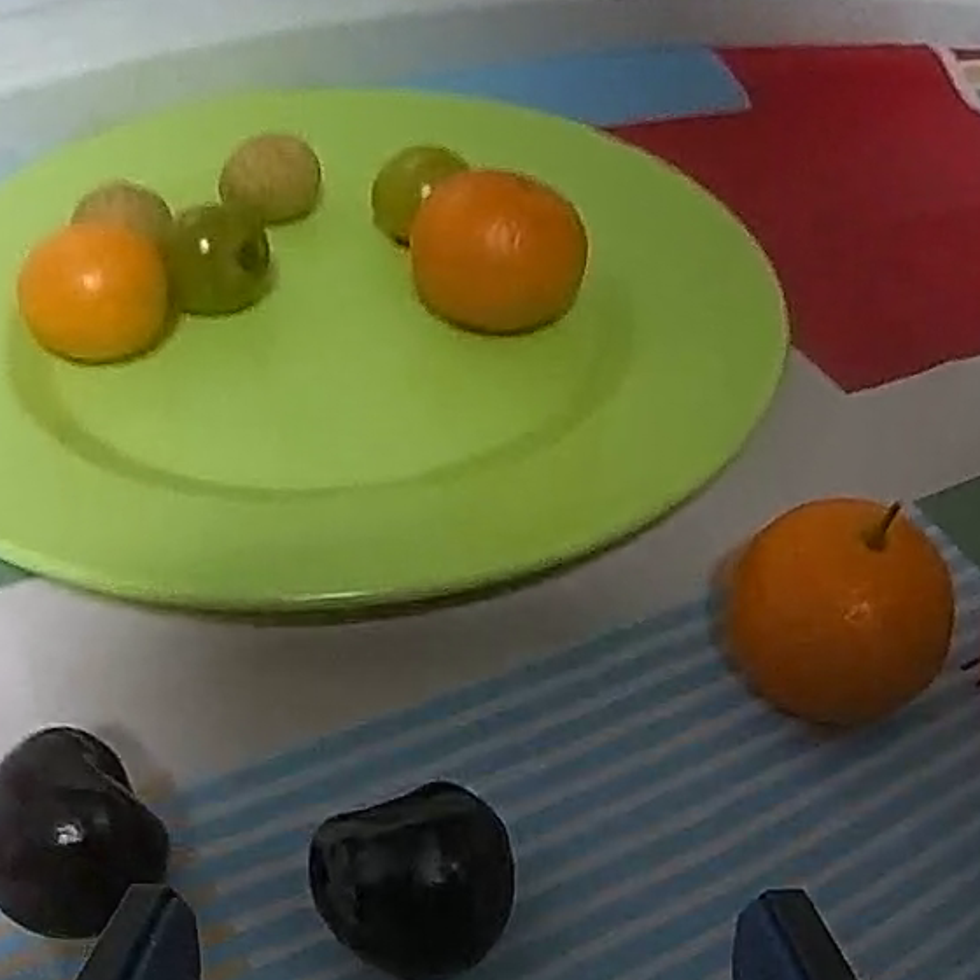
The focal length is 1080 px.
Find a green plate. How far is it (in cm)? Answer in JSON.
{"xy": [326, 445], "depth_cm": 22.0}
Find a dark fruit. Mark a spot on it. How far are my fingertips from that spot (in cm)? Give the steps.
Where the fingertips would meet: pixel (463, 913), depth ~ 13.1 cm
Dark fruit: pixel (413, 879), depth ~ 13.9 cm
Forward = object depth - fingertip depth = 13.9 - 13.1 = 0.8 cm
Right of the fingertips ~ -0.7 cm
Down from the fingertips ~ -0.2 cm
Distance = sqrt(forward**2 + right**2 + down**2) = sqrt(0.8**2 + (-0.7)**2 + (-0.2)**2) = 1.1 cm
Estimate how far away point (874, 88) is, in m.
0.38
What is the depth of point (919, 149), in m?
0.35
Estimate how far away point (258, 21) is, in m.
0.30
